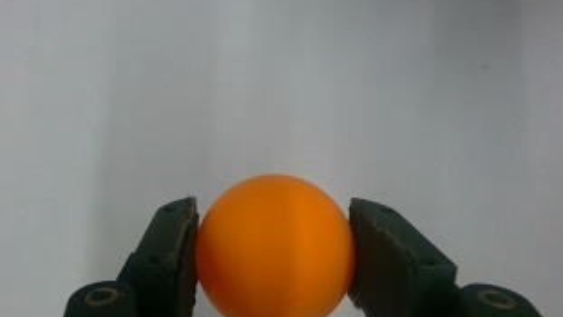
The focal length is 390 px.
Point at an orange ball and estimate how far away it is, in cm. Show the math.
Location: (274, 240)
Edges: (219, 310), (330, 200)
Span in pixels = sqrt((330 - 219)^2 + (310 - 200)^2) = 156 px
Physical span: about 3.3 cm
Depth = focal length * physical span / span in pixels = 390 * 3.3 / 156 = 8.2 cm
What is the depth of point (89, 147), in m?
0.24
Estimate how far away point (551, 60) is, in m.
0.20
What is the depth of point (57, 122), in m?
0.25
